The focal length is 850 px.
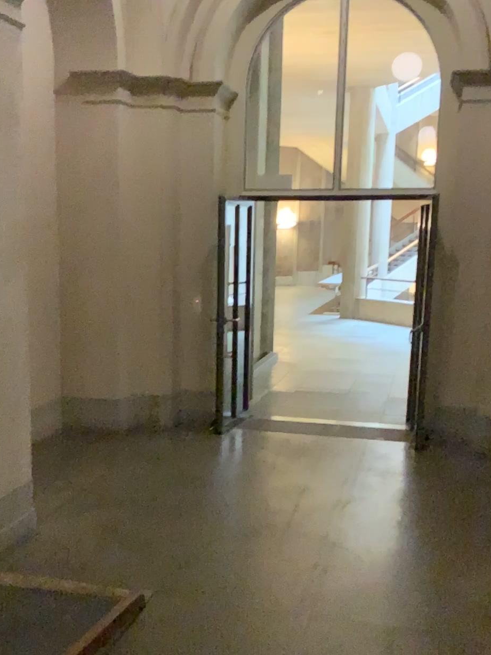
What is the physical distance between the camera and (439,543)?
492 centimetres

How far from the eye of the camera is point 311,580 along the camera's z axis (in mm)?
4384

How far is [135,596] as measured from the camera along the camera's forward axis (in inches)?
157

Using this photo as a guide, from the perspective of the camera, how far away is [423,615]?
3991 mm
